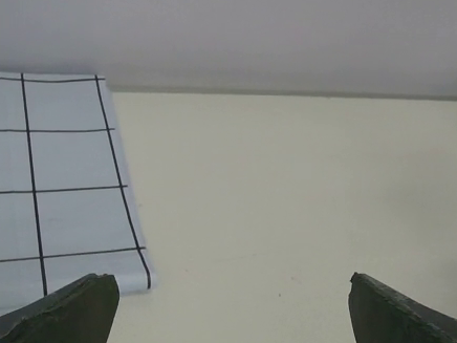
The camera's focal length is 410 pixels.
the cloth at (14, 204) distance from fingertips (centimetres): 30.4
